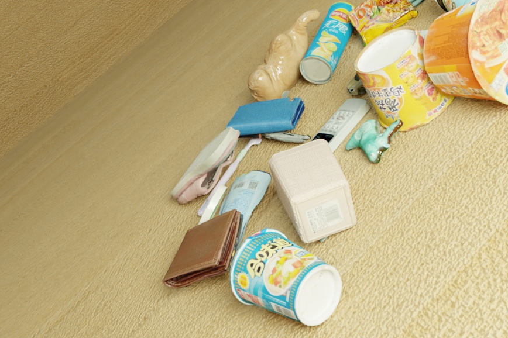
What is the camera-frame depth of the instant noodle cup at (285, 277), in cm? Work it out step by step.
Edges: (232, 259), (340, 295)
Actual size across the line of sight ~ 13.6 cm
Apparent size = sqrt((340 - 232)**2 + (295 - 259)**2) = 114 px
Focal length ~ 540 px
Distance = focal length * actual size / apparent size = 540 * 13.6 / 114 = 64.4 cm
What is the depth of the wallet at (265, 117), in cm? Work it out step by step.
Edges: (229, 121), (302, 112)
Actual size across the line of sight ~ 14.0 cm
Apparent size = sqrt((302 - 229)**2 + (121 - 112)**2) = 74 px
Distance = focal length * actual size / apparent size = 540 * 14.0 / 74 = 102.2 cm
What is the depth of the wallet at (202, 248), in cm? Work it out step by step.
Edges: (164, 283), (239, 212)
Actual size across the line of sight ~ 15.3 cm
Apparent size = sqrt((239 - 164)**2 + (283 - 212)**2) = 103 px
Distance = focal length * actual size / apparent size = 540 * 15.3 / 103 = 80.2 cm
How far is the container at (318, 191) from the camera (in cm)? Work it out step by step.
Edges: (296, 146), (329, 235)
Actual size across the line of sight ~ 13.0 cm
Apparent size = sqrt((329 - 296)**2 + (235 - 146)**2) = 95 px
Distance = focal length * actual size / apparent size = 540 * 13.0 / 95 = 73.9 cm
